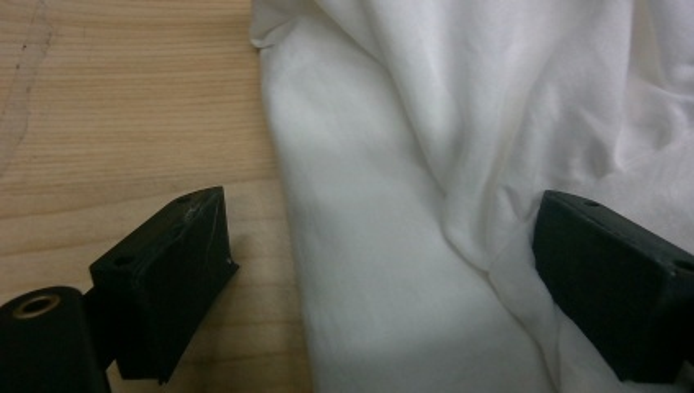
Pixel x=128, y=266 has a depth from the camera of 5.8 centimeters.
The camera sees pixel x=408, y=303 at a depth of 8.3 centimeters.
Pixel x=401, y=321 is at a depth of 8.1 centimeters.
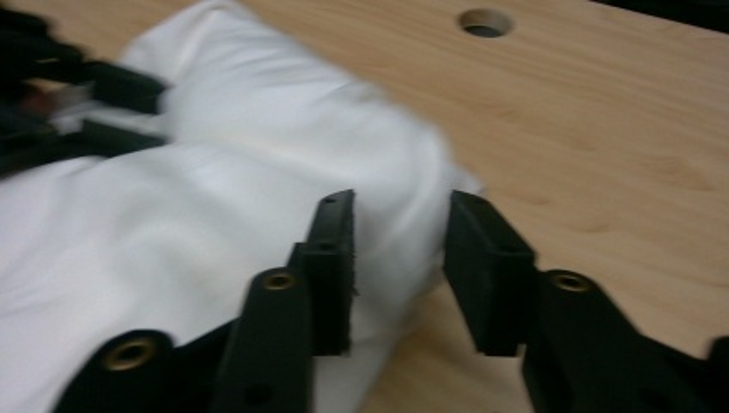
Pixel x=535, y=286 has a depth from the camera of 7.0 centimeters.
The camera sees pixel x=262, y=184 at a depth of 13.2 centimeters.
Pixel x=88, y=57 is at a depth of 19.4 centimeters.
